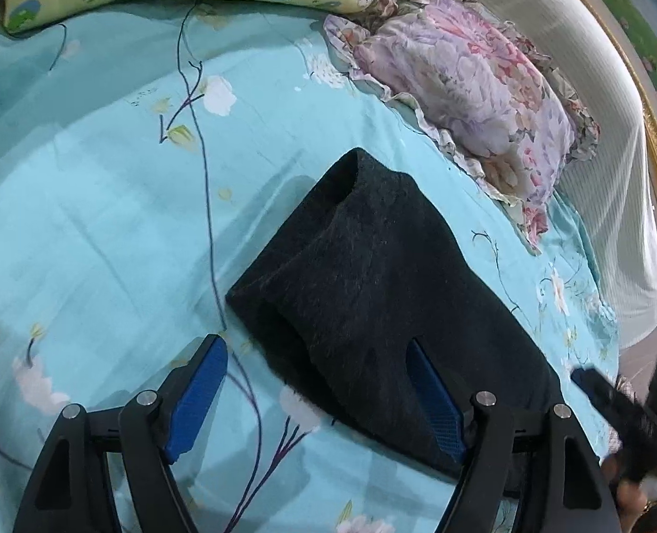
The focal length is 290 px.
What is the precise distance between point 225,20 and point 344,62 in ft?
0.438

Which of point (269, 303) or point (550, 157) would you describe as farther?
point (550, 157)

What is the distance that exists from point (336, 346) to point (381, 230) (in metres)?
0.061

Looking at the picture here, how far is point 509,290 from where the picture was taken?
28.8cm

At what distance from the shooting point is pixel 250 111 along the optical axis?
0.164 metres

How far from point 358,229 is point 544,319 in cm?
38.5

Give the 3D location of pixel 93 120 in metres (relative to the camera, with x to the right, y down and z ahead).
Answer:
(-0.123, -0.077, 0.100)

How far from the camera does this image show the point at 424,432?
5.29 inches

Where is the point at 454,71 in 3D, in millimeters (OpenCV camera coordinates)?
(160, -241, 276)

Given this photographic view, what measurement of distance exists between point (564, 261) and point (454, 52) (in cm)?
47.2

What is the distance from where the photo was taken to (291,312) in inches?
4.40

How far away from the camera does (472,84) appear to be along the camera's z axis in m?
0.283

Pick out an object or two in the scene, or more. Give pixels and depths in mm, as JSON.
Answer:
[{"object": "dark pants", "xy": [384, 284], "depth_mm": 140}]

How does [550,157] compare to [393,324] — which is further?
[550,157]

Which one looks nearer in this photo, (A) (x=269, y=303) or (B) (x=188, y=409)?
(B) (x=188, y=409)

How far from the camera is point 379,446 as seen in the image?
0.130m

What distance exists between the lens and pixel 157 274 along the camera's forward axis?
10.5 cm

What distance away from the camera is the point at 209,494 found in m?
0.080
